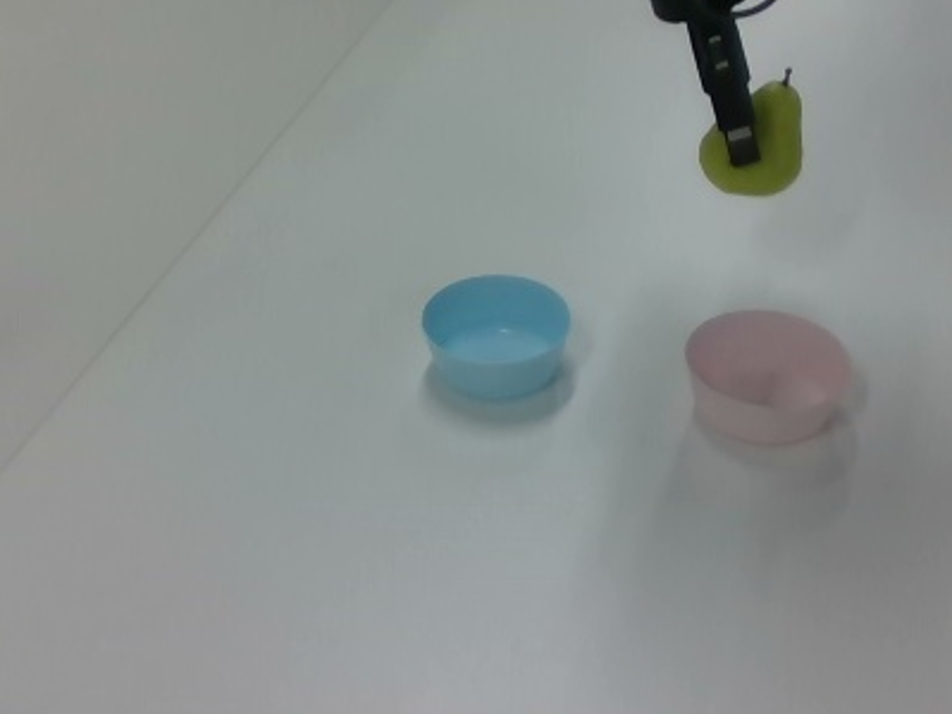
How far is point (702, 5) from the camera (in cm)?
102.7
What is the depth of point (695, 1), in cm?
102.6
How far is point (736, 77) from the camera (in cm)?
102.4
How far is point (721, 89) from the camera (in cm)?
103.2
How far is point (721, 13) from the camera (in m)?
1.030
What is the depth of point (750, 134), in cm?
108.5
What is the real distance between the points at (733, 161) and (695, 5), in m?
0.132
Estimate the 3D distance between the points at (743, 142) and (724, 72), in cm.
7.7
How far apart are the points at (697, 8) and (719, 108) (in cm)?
7.3
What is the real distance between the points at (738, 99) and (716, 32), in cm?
5.0
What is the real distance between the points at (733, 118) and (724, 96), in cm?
2.5
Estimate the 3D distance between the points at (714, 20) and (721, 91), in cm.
5.1
